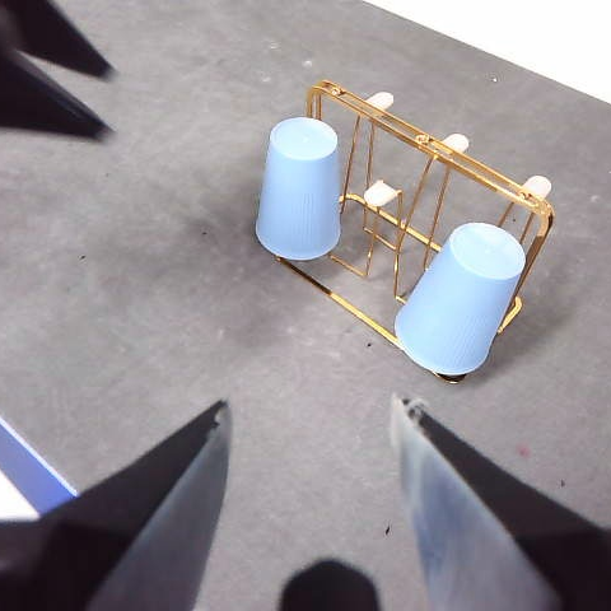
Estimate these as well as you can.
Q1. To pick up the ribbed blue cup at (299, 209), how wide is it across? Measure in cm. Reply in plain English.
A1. To fit around the ribbed blue cup at (299, 209), the fingers should spread 6.4 cm.

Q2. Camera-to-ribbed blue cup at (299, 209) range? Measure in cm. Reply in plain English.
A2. The ribbed blue cup at (299, 209) lies at roughly 47.9 cm from the camera.

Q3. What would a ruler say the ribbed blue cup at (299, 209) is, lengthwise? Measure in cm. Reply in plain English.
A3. The real-world length of the ribbed blue cup at (299, 209) comes to approximately 12.1 cm.

